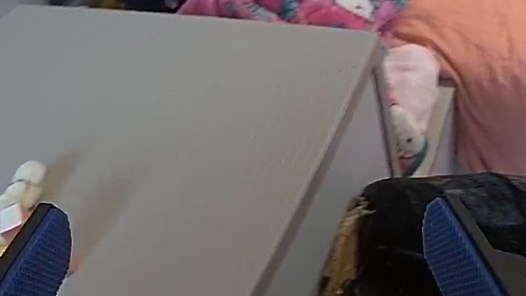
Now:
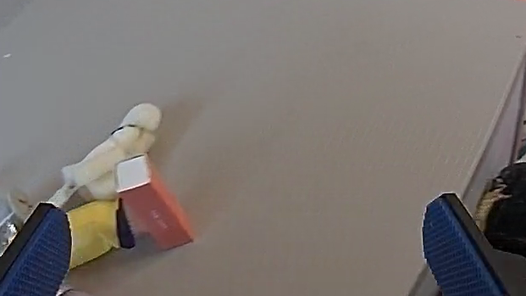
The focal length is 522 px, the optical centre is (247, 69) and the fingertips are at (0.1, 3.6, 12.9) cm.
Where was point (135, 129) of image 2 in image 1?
[23, 183]
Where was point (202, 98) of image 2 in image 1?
[81, 151]
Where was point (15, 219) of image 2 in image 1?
out of view
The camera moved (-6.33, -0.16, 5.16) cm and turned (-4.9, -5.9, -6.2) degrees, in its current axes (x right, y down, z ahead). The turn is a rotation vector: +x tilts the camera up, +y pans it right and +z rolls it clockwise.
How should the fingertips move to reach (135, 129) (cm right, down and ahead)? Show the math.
Same point in image 1: (23, 183)
Lens distortion: too large to triangulate
Depth by eye ≈ 31.6 cm
Right of the camera = (x - centre x) * depth / focal length = (135 - 247) * 31.6 / 522 = -6.8 cm
Down from the camera = (y - centre y) * depth / focal length = (129 - 69) * 31.6 / 522 = 3.6 cm
Offset = (right, down, depth) - fingertips = (-6.8, 3.6, 31.6) - (0.1, 3.6, 12.9) = (-6.9, 0.0, 18.7) cm
Between the fingers? no
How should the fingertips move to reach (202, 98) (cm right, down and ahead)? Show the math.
Same point in image 1: (81, 151)
Lens distortion: too large to triangulate
Depth by eye ≈ 36.2 cm
Right of the camera = (x - centre x) * depth / focal length = (202 - 247) * 36.2 / 522 = -3.1 cm
Down from the camera = (y - centre y) * depth / focal length = (98 - 69) * 36.2 / 522 = 2.0 cm
Offset = (right, down, depth) - fingertips = (-3.1, 2.0, 36.2) - (0.1, 3.6, 12.9) = (-3.2, -1.6, 23.3) cm
Between the fingers? no
